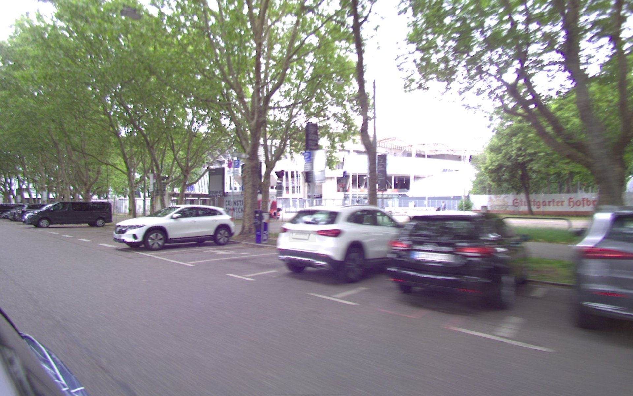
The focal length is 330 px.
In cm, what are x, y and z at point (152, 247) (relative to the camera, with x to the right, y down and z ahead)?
(-542, 168, 1122)

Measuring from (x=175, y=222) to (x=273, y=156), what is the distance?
18.3 metres

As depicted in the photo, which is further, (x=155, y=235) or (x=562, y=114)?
(x=562, y=114)

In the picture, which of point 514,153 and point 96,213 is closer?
point 96,213

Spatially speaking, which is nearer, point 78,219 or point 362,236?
point 362,236

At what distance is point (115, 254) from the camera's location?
32.8 ft

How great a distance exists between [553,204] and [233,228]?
33395mm

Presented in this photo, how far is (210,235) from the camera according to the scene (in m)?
13.0

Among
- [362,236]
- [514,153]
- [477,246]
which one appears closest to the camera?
[477,246]

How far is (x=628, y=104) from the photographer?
24.8 m

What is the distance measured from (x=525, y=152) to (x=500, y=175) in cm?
488

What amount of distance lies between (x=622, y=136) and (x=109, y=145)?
34.5m

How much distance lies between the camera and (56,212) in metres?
23.9

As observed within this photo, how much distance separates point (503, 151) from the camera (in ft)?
103

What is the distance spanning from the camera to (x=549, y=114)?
13693 millimetres

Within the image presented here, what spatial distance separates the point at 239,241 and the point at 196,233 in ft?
8.29

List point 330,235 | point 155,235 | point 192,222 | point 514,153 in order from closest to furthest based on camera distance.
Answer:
point 330,235 → point 155,235 → point 192,222 → point 514,153

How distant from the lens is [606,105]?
14057 mm

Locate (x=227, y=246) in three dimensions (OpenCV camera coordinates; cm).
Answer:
(-333, 191, 1311)

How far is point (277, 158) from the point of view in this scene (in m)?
26.5

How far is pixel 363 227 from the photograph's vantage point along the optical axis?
7.02 meters

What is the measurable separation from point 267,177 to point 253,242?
43.0 ft

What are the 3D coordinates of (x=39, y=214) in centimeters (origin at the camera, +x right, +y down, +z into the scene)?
(-1922, 121, 2319)
